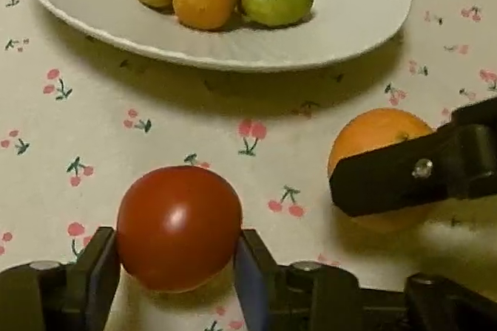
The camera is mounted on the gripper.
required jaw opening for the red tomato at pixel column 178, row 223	33 millimetres
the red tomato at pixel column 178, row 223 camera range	138 millimetres
